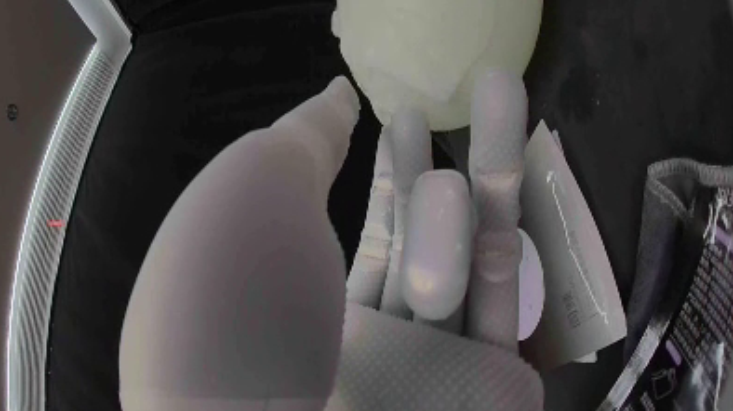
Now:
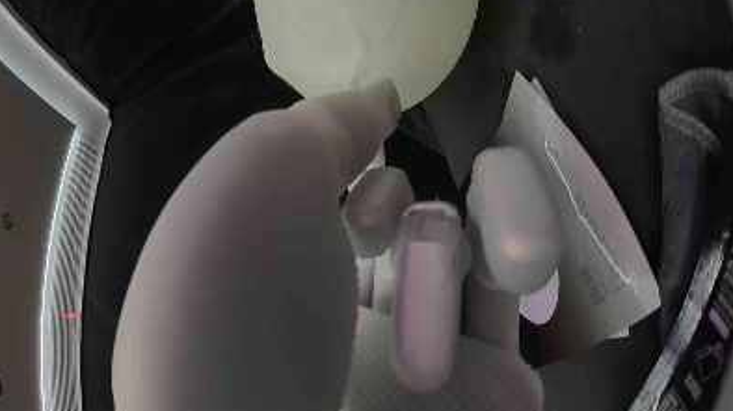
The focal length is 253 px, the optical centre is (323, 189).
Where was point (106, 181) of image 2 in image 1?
[116, 103]
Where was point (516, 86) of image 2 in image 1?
[538, 131]
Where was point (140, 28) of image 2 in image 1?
out of view
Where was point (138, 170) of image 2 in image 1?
[149, 102]
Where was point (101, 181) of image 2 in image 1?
[111, 101]
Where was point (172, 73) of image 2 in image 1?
[200, 18]
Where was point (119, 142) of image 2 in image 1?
[136, 69]
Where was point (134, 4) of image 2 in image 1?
out of view
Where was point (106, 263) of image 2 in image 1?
[100, 184]
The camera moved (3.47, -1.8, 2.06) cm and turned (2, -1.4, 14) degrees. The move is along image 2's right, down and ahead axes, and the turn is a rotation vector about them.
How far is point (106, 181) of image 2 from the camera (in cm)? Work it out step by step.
In image 1: (116, 103)
Lens distortion: too large to triangulate
Estimated depth: about 126.6 cm
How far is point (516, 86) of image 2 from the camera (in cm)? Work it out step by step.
In image 1: (538, 131)
Lens distortion: too large to triangulate
Estimated depth: about 13.2 cm
